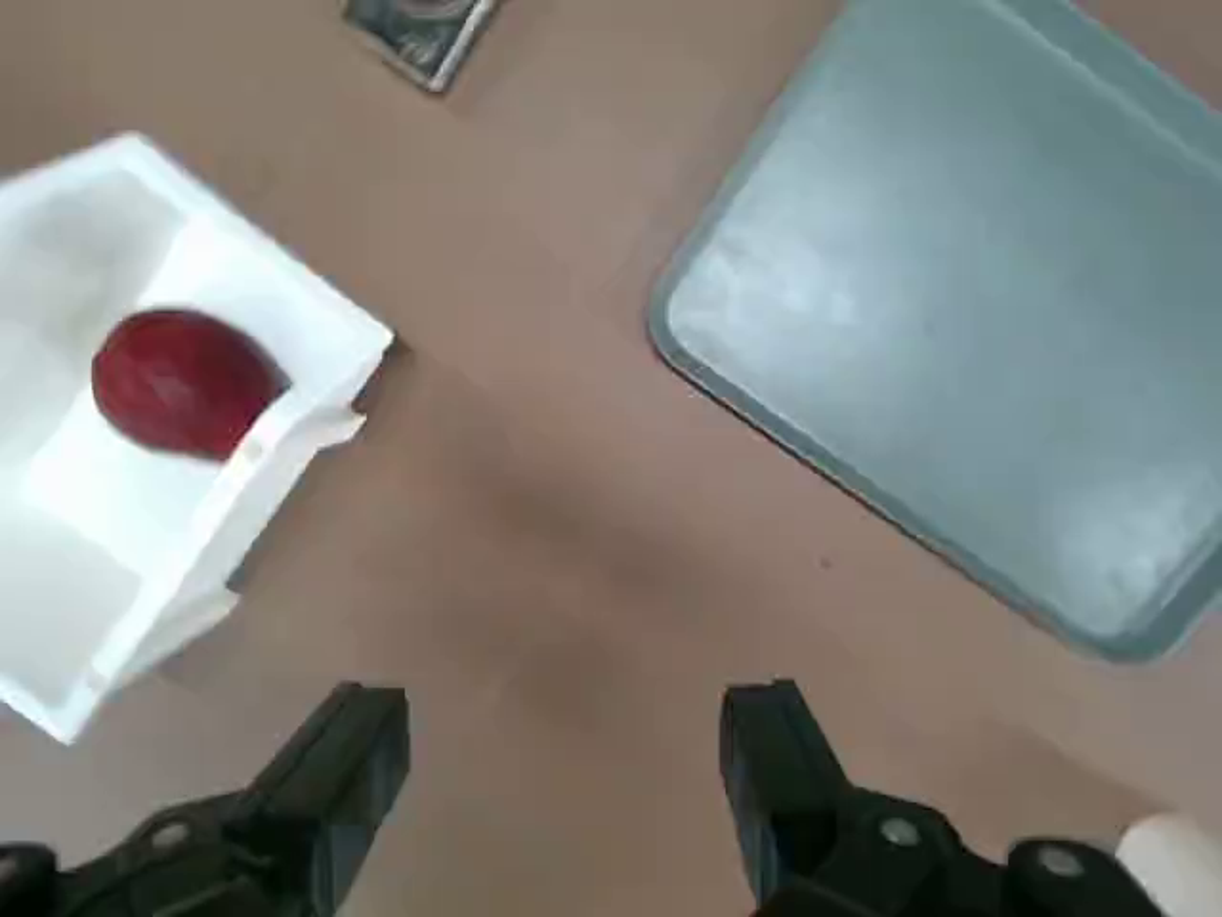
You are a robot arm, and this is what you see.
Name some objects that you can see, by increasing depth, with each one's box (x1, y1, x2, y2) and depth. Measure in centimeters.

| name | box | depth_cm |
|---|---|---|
| silver metal object | [1037, 844, 1085, 879] | 8.6 |
| silver metal object | [880, 818, 920, 848] | 9.3 |
| silver metal object | [151, 821, 191, 850] | 9.3 |
| dark red fruit | [92, 308, 286, 460] | 34.6 |
| gray plastic tray | [651, 0, 1222, 661] | 38.8 |
| white plastic container | [0, 136, 391, 743] | 43.6 |

